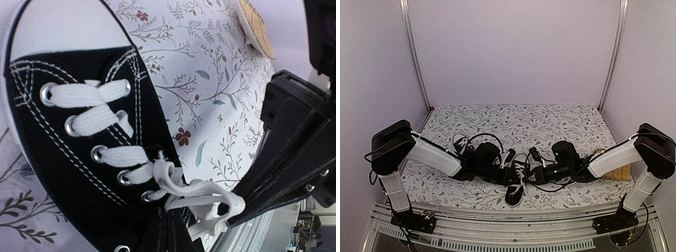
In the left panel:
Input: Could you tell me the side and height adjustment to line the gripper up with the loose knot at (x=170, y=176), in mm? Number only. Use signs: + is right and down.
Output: [+2, -28]
